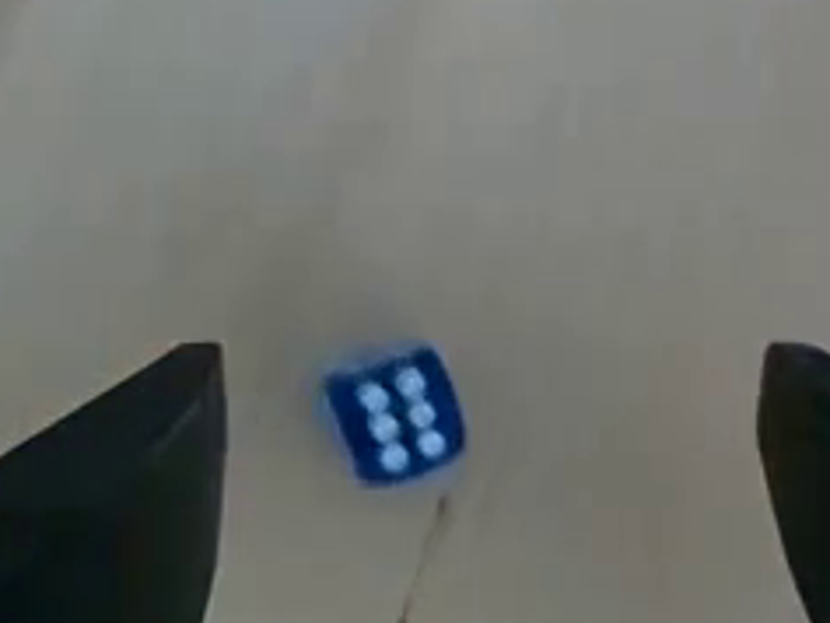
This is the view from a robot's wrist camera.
Ignore everything else; how wide is the tiny blue die at column 400, row 418? Give it in cm. Answer: 1.5 centimeters
At what distance from the camera does the tiny blue die at column 400, row 418 appear? Give it in cm. Answer: 14.7 centimeters
